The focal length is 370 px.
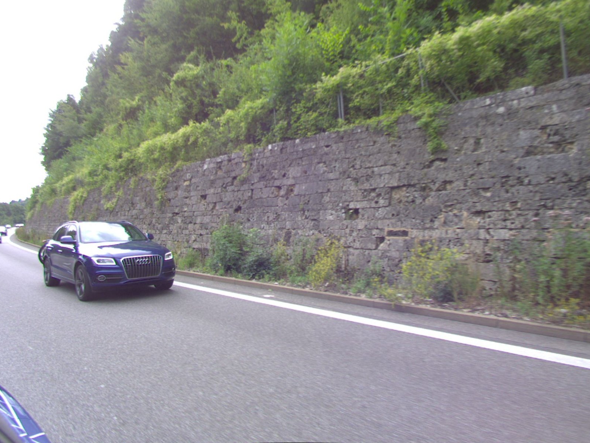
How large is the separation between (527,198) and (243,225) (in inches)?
289

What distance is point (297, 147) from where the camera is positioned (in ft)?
33.8

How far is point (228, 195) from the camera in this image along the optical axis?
39.5 ft

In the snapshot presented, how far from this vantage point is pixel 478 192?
6749 millimetres

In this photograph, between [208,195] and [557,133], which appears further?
[208,195]

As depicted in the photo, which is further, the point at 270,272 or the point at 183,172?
the point at 183,172

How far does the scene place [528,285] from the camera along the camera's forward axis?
570 cm

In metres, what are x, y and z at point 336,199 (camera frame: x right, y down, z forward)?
(1.00, -0.52, 8.90)

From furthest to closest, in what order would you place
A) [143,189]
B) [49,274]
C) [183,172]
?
[143,189] → [183,172] → [49,274]

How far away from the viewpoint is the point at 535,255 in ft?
19.1

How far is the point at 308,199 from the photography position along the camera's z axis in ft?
31.2

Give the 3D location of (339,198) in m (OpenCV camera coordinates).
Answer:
(1.07, -0.54, 8.81)

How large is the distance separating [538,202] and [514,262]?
103 cm

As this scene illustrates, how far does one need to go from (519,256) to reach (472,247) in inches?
26.6

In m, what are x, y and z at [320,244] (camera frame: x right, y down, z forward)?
(0.61, 0.53, 8.84)

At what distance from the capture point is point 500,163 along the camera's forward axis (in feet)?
21.5

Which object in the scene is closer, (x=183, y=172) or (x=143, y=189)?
(x=183, y=172)

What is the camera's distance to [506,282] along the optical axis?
5906 mm

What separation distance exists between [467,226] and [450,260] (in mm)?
693

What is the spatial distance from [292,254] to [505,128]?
529 cm

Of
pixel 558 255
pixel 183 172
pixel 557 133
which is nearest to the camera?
pixel 558 255

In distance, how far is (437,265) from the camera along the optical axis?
6.58 meters

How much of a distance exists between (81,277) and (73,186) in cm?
2452
